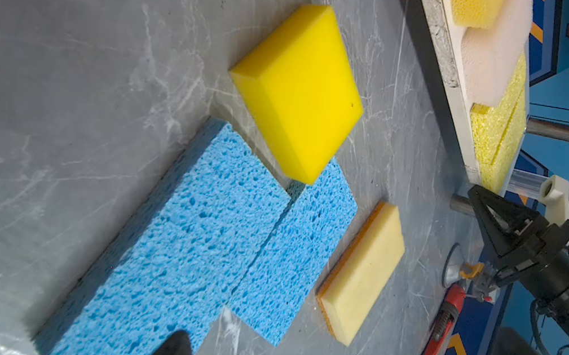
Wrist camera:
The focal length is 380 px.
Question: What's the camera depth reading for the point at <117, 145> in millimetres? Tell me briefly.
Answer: 186mm.

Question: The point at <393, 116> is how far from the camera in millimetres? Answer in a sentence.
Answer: It's 363mm away.

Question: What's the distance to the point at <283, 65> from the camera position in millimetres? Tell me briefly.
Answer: Roughly 206mm.

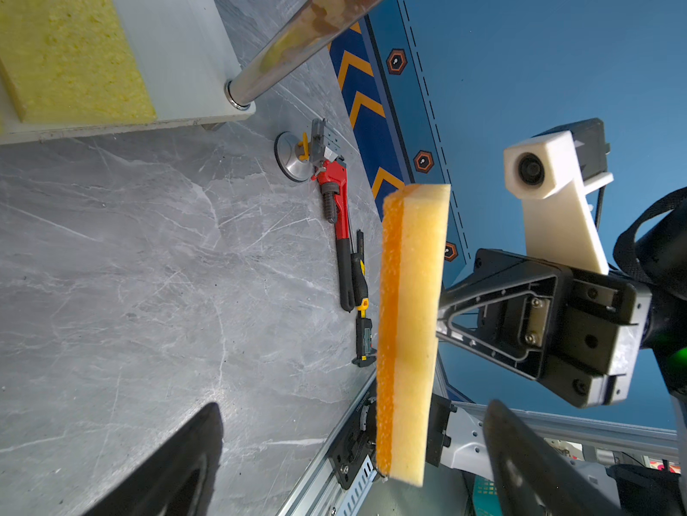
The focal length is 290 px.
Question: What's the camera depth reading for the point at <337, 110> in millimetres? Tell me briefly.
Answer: 576mm.

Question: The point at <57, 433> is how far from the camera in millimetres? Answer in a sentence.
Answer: It's 231mm away.

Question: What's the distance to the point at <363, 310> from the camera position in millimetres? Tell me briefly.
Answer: Roughly 539mm.

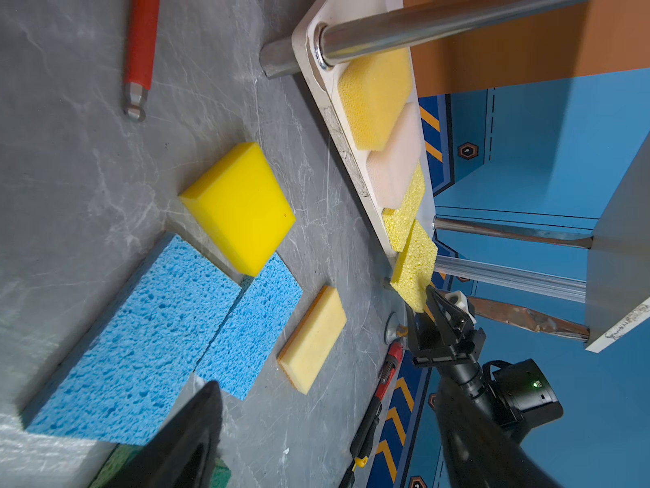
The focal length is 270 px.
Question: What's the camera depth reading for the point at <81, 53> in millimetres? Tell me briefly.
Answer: 150mm.

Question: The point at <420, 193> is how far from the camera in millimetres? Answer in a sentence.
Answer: It's 430mm away.

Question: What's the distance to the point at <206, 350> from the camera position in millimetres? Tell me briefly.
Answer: Roughly 228mm.

